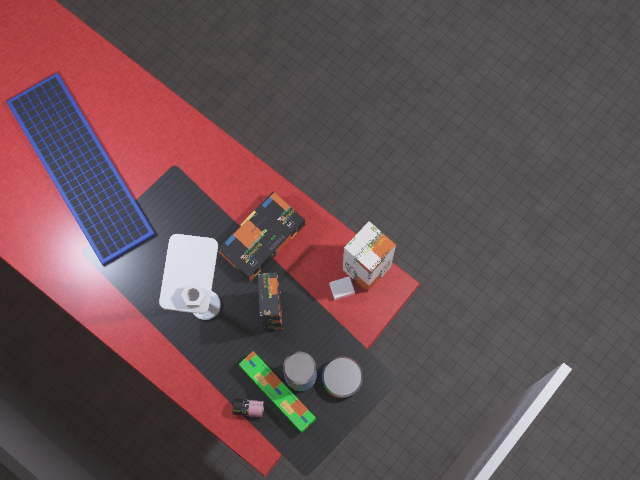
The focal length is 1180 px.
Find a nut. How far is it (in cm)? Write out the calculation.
Position in the image: (190, 289)
Endpoints: (187, 284), (198, 306)
Apparent size = √((198 − 187)² + (306 − 284)²) = 25 px
True size ≈ 4.6 cm
Distance = focal length × true size / apparent size = 1180 × 4.6 / 25 = 217.1 cm
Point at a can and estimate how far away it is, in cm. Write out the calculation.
Position in the image: (342, 377)
Endpoints: (342, 356), (342, 398)
Apparent size = 398 − 356 = 42 px
True size ≈ 8.6 cm
Distance = focal length × true size / apparent size = 1180 × 8.6 / 42 = 241.6 cm
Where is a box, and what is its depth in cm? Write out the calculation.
Position in the image: (277, 392)
Endpoints: (245, 358), (309, 425)
Apparent size = √((309 − 245)² + (425 − 358)²) = 93 px
True size ≈ 19.1 cm
Distance = focal length × true size / apparent size = 1180 × 19.1 / 93 = 242.3 cm
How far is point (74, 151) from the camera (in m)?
2.56
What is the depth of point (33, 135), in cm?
257.0
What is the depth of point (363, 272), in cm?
236.3
